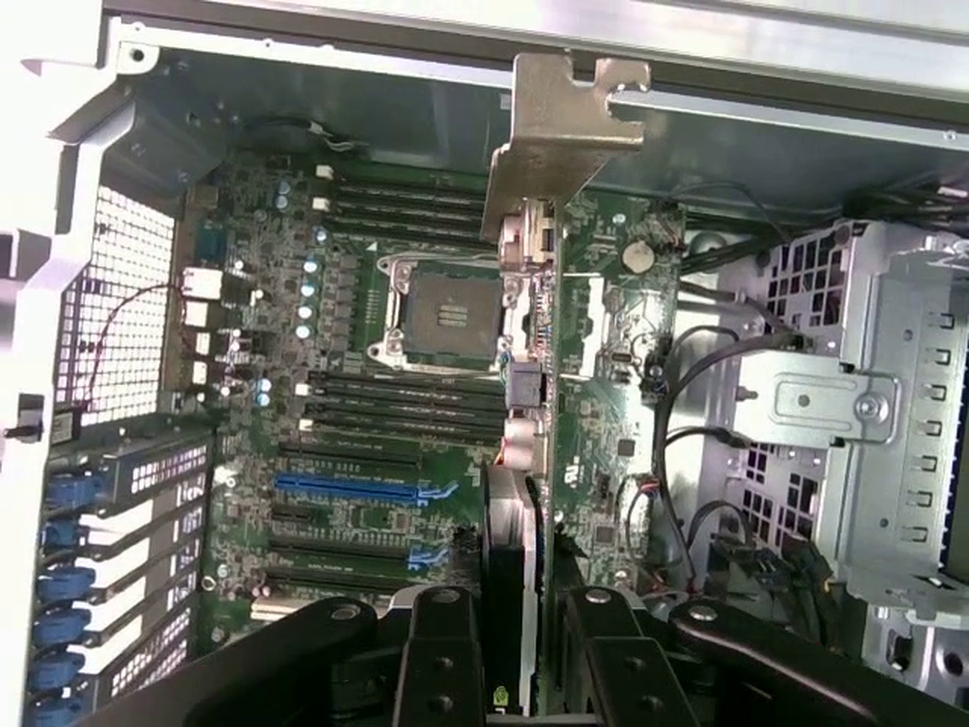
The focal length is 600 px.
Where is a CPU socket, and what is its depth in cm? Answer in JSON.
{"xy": [456, 314], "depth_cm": 37.9}
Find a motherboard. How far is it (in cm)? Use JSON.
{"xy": [361, 336], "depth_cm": 37.9}
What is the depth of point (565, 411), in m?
0.384
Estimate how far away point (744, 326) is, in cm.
39.9
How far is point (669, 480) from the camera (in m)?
0.398
